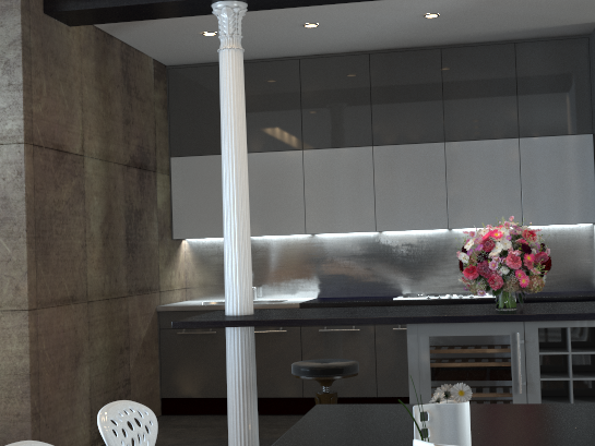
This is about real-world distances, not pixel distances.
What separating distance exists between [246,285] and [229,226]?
0.38m

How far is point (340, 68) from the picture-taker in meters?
8.20

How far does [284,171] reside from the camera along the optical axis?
8.28m

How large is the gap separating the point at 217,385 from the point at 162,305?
2.68ft

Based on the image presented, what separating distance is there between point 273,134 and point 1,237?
303cm

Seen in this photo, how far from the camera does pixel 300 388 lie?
25.5 ft

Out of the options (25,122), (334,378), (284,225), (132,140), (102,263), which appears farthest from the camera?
(284,225)

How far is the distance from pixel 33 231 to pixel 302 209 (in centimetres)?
287

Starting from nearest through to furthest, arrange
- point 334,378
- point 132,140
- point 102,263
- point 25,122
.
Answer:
point 334,378 → point 25,122 → point 102,263 → point 132,140

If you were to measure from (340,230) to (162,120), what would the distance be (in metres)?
1.81

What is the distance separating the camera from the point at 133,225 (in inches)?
298

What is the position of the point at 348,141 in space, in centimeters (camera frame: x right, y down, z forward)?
(43, -69, 817)

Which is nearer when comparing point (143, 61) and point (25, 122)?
point (25, 122)

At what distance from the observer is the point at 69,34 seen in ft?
21.4

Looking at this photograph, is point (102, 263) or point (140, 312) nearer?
point (102, 263)

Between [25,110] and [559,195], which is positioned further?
[559,195]

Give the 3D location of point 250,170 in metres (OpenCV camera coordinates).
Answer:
(-0.40, -0.45, 8.33)

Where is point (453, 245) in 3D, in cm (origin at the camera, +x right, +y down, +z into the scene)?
(134, 20, 834)

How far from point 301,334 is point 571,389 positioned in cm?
293

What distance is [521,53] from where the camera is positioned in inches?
311

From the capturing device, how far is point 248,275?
602 cm

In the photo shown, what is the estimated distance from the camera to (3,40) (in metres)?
5.88

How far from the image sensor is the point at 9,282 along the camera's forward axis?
5838mm
